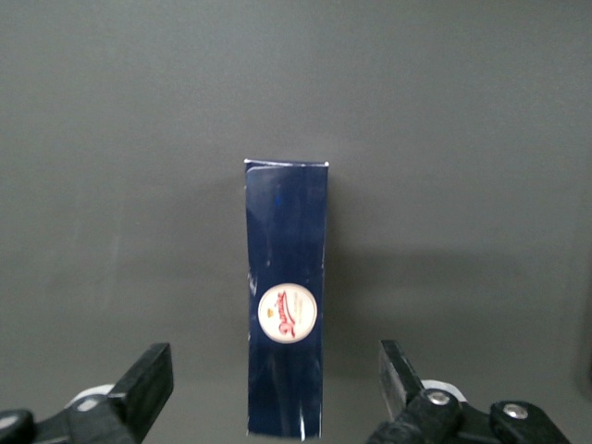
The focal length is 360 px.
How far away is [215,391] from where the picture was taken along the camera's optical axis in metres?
0.33

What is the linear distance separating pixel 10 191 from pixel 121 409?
27.8cm

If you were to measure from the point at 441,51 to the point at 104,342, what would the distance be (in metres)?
0.38

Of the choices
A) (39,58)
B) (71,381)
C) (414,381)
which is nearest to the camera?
(414,381)

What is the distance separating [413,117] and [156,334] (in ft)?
0.94

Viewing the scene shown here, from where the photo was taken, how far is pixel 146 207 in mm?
301

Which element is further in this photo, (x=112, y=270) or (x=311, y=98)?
(x=112, y=270)

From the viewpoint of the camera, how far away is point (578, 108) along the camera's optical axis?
29.0 cm

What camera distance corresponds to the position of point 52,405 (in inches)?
12.87

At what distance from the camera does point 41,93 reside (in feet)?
0.94

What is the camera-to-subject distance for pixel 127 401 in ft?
0.37

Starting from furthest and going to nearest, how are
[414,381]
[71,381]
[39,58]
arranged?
[71,381], [39,58], [414,381]

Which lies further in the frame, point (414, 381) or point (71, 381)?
point (71, 381)

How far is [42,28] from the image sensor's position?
280mm

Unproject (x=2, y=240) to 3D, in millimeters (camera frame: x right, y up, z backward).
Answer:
(-253, -11, -304)

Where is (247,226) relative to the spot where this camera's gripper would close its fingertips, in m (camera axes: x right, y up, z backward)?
(-0.014, 0.053, -0.021)

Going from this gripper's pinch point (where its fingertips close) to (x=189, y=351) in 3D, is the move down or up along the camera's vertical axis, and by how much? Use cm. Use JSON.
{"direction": "down", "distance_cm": 5.9}

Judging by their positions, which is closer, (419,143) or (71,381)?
(419,143)

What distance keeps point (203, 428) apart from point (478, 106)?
0.37 m

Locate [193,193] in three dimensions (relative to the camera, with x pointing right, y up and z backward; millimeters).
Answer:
(-88, 28, -299)

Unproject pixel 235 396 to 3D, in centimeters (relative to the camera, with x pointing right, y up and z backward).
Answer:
(-5.8, -15.5, -32.6)

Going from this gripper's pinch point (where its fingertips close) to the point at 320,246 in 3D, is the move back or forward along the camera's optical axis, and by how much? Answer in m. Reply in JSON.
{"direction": "forward", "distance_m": 0.023}

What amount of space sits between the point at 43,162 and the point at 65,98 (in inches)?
2.20

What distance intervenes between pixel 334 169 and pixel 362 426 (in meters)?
0.24

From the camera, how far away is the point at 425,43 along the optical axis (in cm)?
28.2

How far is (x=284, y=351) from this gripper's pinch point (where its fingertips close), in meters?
0.04

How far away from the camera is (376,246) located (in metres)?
0.31
